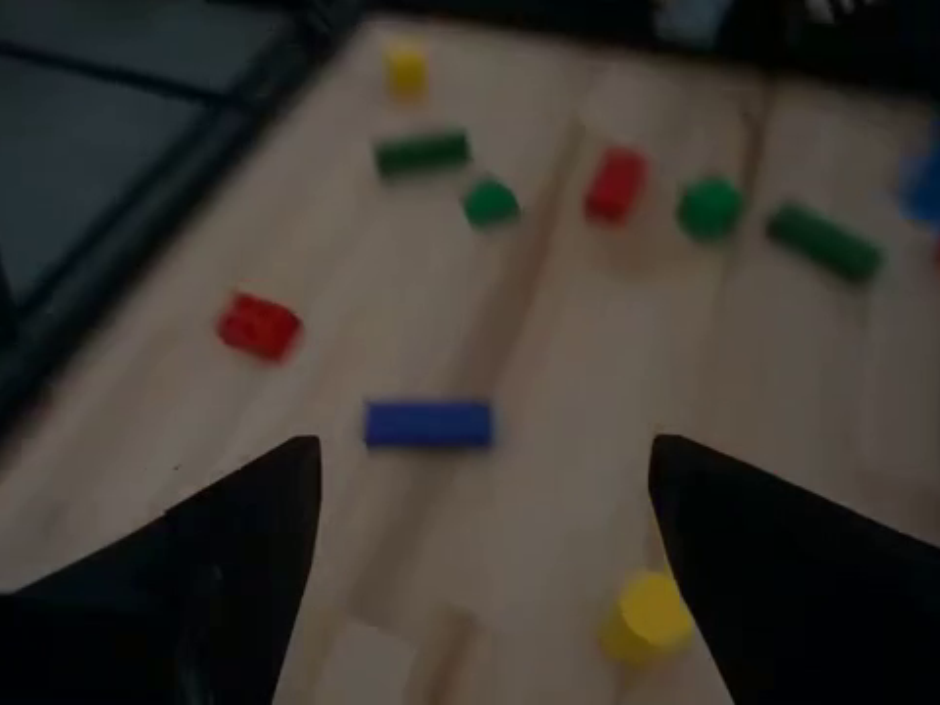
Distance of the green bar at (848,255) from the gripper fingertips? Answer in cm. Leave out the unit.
41.6
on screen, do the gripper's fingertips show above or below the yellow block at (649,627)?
Above.
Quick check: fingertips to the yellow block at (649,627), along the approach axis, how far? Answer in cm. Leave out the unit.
11.0
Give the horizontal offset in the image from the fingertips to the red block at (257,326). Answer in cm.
left by 12.5
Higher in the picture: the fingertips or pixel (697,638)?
The fingertips.
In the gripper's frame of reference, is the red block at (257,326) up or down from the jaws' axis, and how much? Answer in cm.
down by 6.5
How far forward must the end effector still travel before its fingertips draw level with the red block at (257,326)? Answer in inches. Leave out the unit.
11.7
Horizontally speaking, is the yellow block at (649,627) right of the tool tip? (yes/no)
Yes.
